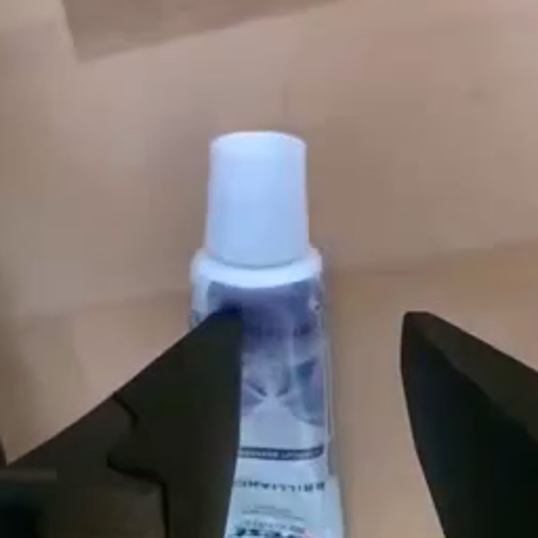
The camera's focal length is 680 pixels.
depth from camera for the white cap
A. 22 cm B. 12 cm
B.

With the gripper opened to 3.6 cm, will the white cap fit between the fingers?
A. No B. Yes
B.

